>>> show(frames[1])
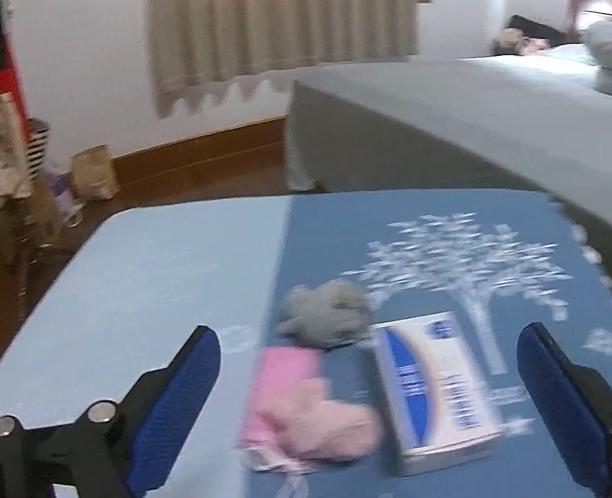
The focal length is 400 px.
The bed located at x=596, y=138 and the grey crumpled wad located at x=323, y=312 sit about 84.2 cm from each other.
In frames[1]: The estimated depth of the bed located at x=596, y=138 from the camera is 71.5 cm.
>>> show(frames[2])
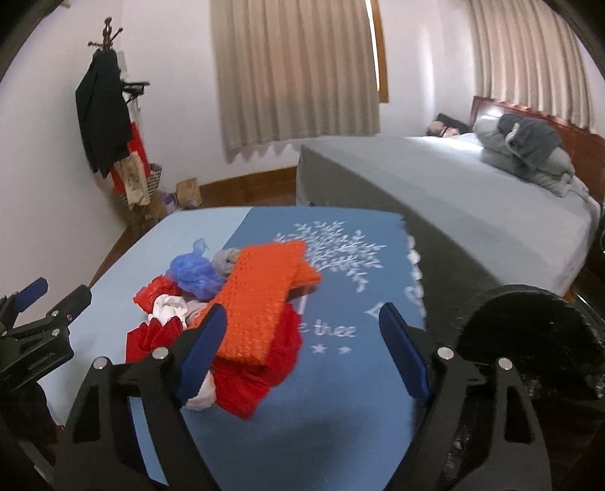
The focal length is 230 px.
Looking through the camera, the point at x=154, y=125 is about 156.3 cm away.
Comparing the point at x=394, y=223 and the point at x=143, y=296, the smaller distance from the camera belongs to the point at x=143, y=296.
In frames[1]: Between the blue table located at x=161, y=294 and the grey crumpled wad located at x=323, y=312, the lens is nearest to the grey crumpled wad.
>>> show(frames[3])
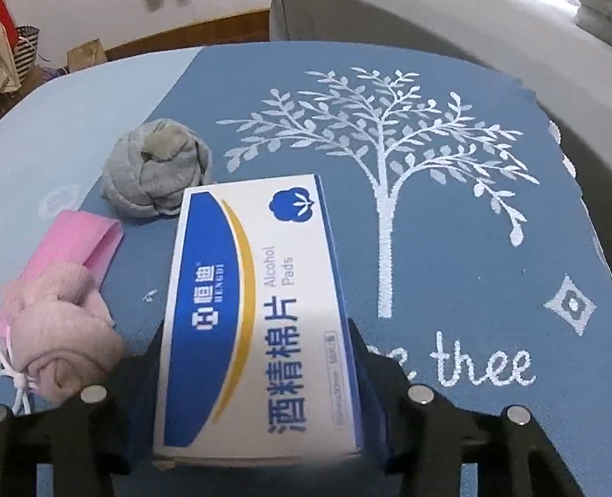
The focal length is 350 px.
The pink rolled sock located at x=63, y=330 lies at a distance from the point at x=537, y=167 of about 26.6 cm.
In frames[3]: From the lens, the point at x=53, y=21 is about 122.4 cm away.
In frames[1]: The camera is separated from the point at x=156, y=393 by 8.4 cm.
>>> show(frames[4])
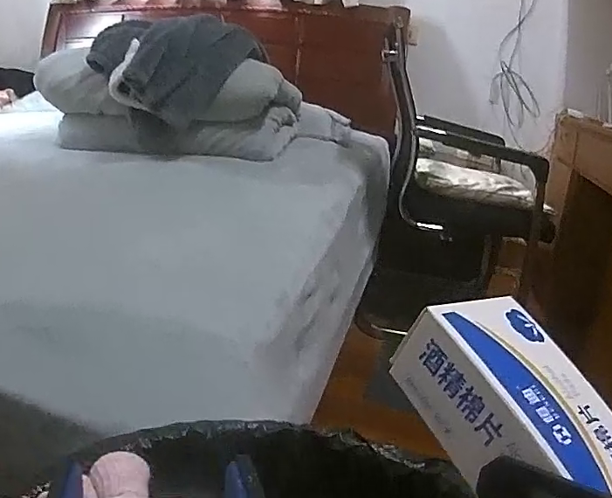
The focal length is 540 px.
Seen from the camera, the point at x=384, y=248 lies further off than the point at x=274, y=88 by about 55.7 cm.
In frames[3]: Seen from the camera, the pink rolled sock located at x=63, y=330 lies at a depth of 9.1 cm.
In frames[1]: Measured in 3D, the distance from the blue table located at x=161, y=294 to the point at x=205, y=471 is 19.3 cm.
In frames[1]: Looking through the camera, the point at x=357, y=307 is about 27.9 cm away.
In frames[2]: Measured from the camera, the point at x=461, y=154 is 125.3 cm away.
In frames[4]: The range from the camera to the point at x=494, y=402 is 15.1 cm.
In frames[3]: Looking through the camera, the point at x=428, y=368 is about 11.9 cm away.
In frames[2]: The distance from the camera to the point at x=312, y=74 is 165.7 cm.
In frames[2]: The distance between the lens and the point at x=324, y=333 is 24.4 cm.
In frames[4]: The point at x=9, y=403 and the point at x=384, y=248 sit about 168.3 cm from each other.
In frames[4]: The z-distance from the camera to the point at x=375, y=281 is 192.1 cm.
